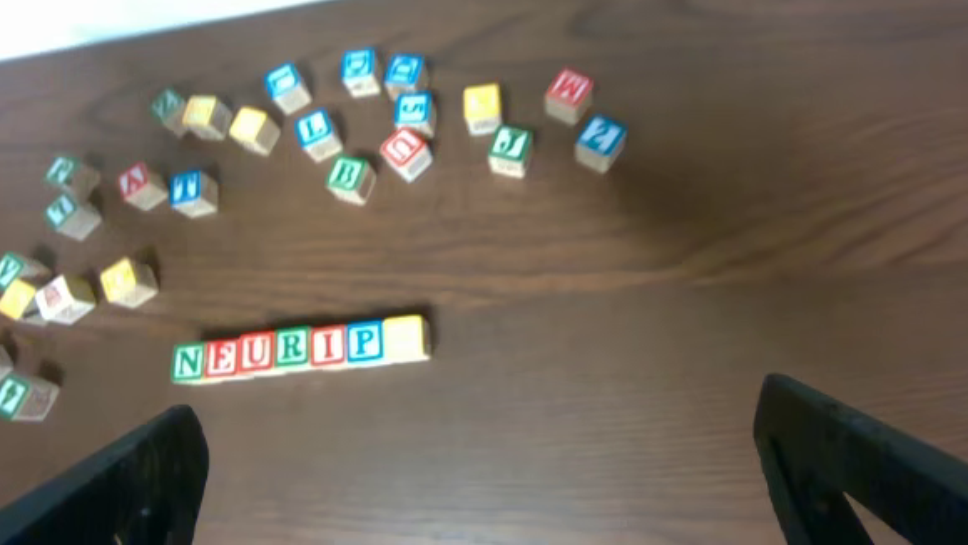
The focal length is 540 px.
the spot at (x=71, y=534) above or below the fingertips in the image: below
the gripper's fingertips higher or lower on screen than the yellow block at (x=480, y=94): lower
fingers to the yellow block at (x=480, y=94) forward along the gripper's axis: 16.2 in
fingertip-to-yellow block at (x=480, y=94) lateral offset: 0.5 in right
